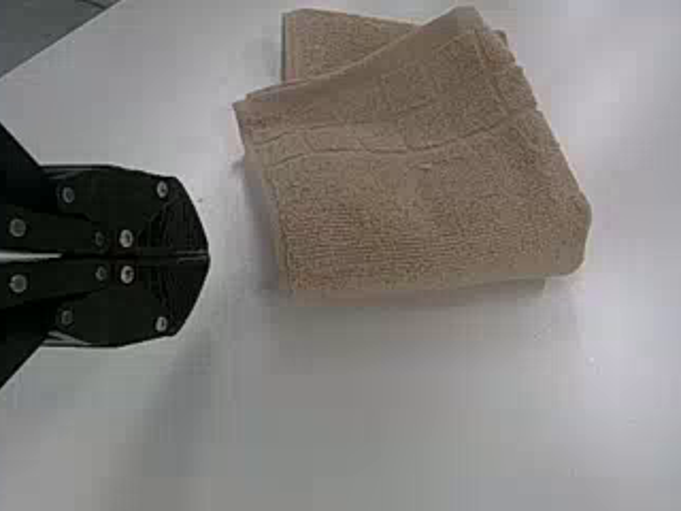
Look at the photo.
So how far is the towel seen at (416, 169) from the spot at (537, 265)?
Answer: About 9.3 centimeters apart.
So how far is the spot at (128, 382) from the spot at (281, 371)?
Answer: About 6.5 centimeters apart.
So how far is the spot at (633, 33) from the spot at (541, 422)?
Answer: About 54.0 centimeters apart.
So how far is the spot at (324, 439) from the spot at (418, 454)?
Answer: About 4.3 centimeters apart.
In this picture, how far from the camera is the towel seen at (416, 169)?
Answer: I'd say 28.8 centimeters.
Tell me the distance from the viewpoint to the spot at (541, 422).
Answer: It's 22.7 centimeters away.
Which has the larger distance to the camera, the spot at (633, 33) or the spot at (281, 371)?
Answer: The spot at (633, 33) is the more distant one.
